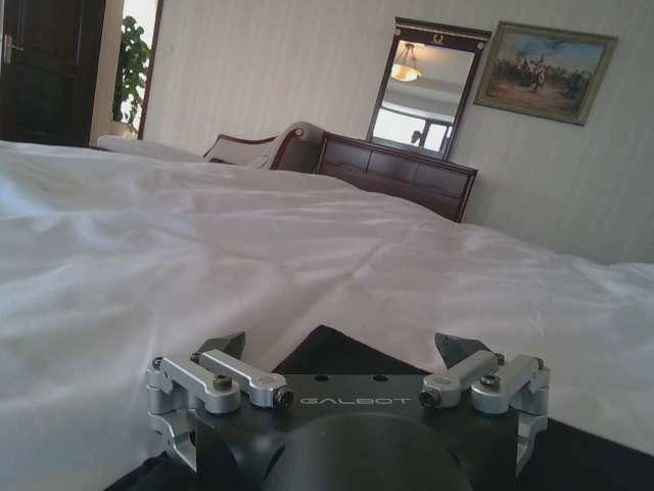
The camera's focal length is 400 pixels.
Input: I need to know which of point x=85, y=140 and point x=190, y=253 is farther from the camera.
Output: point x=85, y=140
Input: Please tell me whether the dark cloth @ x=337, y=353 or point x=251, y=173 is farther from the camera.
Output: point x=251, y=173
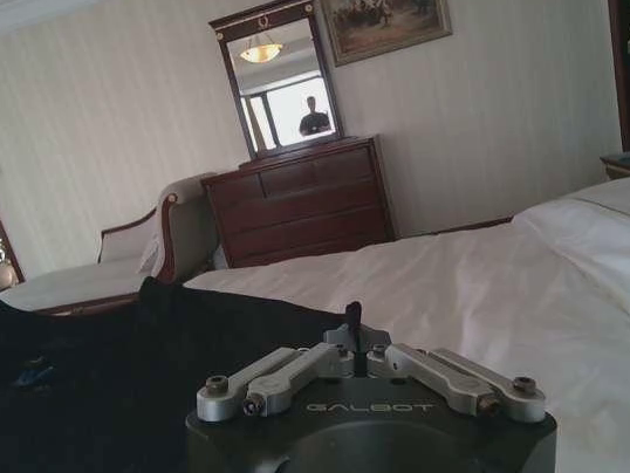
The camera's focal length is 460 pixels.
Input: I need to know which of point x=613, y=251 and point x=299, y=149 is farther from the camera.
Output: point x=299, y=149
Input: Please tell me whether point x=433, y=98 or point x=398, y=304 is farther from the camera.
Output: point x=433, y=98
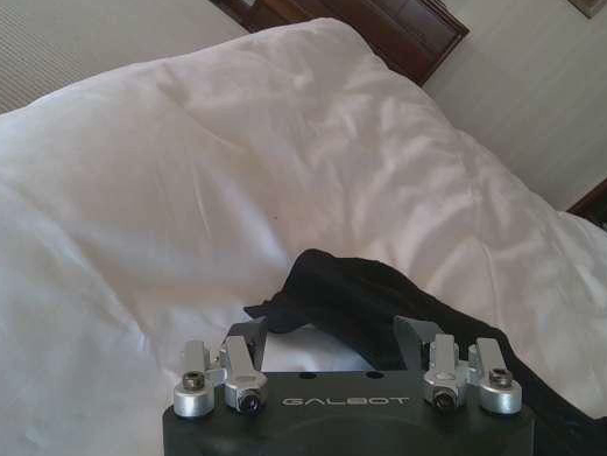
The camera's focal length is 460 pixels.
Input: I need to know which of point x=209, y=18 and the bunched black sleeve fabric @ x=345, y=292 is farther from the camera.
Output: point x=209, y=18
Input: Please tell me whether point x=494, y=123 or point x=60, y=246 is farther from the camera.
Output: point x=494, y=123
